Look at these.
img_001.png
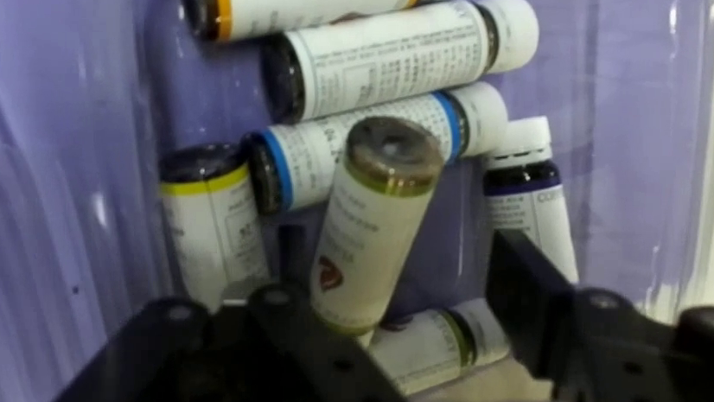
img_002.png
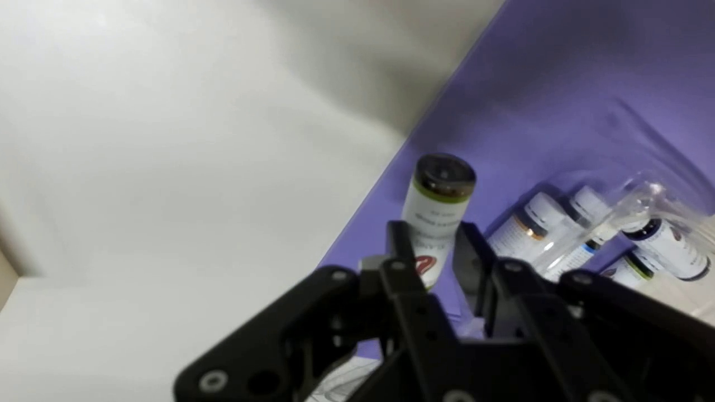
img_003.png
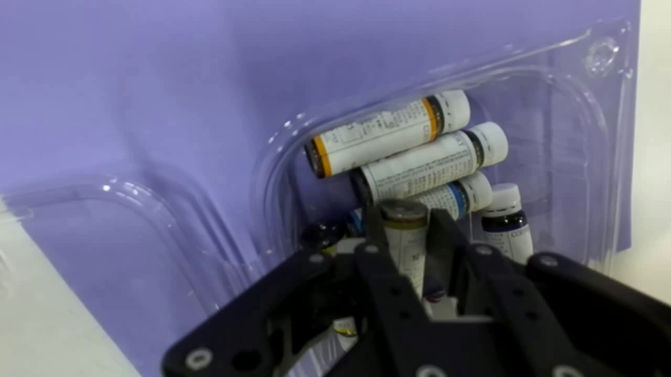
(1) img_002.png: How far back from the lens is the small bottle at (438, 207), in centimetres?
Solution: 16.1 centimetres.
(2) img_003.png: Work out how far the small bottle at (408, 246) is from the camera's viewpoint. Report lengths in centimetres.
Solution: 17.4 centimetres.
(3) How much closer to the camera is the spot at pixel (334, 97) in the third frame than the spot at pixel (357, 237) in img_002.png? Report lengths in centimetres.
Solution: 7.7 centimetres.
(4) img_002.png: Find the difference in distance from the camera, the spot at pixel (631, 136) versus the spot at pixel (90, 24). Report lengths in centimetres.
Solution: 8.6 centimetres.
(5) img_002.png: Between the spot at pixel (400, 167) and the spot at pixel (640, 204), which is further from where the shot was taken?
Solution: The spot at pixel (640, 204).
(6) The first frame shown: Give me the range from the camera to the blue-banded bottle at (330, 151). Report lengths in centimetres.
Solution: 17.2 centimetres.
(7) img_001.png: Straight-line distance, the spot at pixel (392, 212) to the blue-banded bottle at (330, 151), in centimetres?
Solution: 2.6 centimetres.
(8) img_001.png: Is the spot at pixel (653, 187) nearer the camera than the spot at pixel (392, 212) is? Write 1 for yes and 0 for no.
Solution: 0
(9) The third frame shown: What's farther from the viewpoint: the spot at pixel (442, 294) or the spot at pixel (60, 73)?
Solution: The spot at pixel (442, 294).
